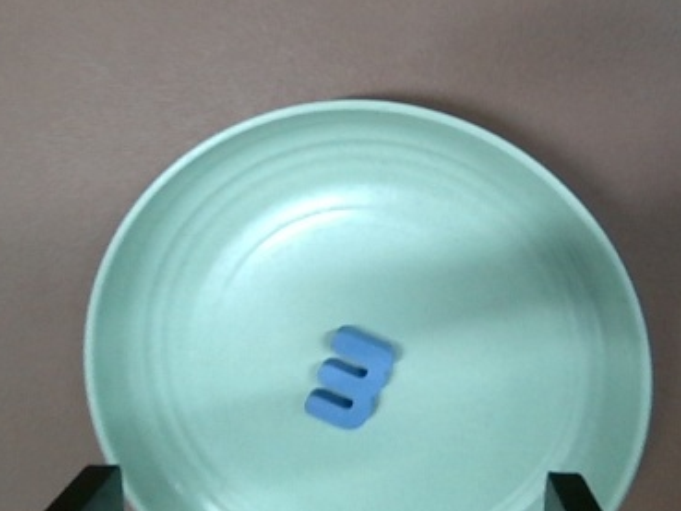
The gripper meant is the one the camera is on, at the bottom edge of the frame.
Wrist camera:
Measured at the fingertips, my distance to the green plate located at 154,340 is 13.3 cm.
